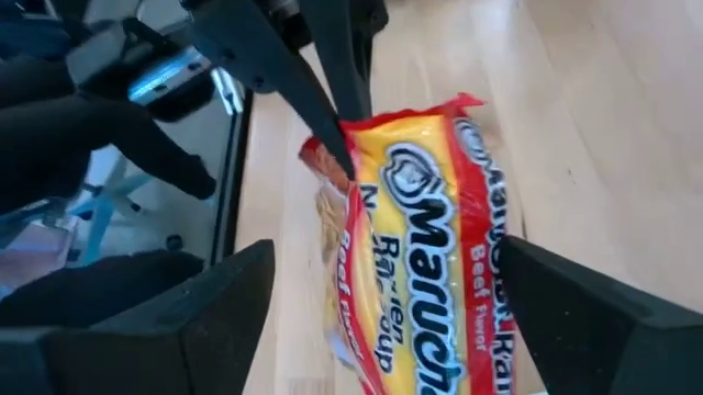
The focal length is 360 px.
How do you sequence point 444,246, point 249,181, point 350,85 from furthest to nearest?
point 249,181 → point 350,85 → point 444,246

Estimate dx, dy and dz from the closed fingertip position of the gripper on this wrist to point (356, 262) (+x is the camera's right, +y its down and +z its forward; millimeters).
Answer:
(-8, 3, 13)

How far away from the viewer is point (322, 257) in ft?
0.91

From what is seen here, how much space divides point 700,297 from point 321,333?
22.1 centimetres

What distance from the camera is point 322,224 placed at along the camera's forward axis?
11.22 inches

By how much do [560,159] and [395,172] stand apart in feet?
0.64

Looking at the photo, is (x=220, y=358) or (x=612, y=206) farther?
(x=612, y=206)

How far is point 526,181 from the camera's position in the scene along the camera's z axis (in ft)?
0.81

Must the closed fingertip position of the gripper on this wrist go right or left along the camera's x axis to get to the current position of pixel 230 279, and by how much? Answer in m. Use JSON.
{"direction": "left", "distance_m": 0.036}

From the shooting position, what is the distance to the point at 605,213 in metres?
0.22

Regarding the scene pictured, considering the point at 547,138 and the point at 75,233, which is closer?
the point at 547,138

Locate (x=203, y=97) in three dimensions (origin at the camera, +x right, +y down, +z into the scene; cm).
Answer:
(-7.6, -5.3, 18.4)

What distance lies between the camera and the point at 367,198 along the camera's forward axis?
4.40 inches

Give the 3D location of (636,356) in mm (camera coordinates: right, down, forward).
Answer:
(50, 27, 61)

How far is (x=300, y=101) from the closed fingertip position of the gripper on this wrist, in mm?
69

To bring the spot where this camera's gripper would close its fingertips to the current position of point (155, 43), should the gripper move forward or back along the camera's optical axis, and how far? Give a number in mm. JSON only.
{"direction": "forward", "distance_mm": 44}

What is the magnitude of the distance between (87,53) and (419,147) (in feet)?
0.44

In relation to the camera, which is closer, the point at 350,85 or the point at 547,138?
the point at 350,85

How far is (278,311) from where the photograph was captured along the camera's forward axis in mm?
273

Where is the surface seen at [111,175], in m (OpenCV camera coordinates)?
(-1.016, -0.100, 1.510)

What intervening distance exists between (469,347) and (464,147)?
0.06 m

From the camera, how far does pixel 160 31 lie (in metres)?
0.15

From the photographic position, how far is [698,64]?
0.24 m

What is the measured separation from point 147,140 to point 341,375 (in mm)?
1000

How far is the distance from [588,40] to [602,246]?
0.17m

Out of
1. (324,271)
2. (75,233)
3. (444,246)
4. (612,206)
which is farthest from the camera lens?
(75,233)

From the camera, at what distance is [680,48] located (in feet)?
0.81
